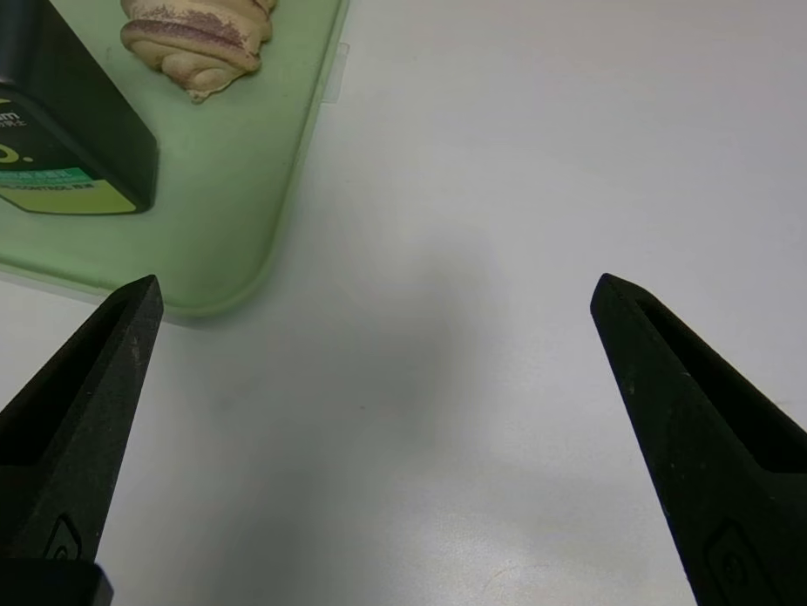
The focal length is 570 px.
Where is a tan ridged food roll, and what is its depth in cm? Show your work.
Pixel: (195, 37)
Edge pixels: (131, 51), (259, 51)
Size in the image = 259 - 131 = 128 px
Real size: about 5.3 cm
Depth = focal length * real size / size in the image = 570 * 5.3 / 128 = 23.6 cm
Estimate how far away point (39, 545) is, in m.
0.068
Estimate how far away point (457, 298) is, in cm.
23.2
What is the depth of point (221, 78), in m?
0.243
